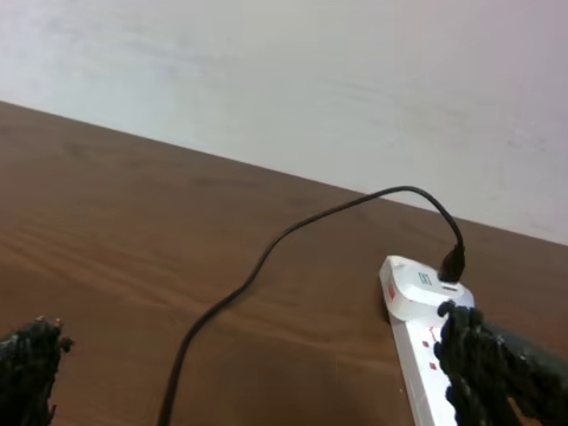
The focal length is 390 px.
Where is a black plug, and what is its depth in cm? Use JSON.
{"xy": [453, 262], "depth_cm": 33.4}
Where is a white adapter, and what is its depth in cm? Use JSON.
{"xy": [414, 291], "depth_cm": 32.8}
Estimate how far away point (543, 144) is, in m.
0.535
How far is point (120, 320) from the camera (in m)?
0.307
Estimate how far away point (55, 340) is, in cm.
9.5
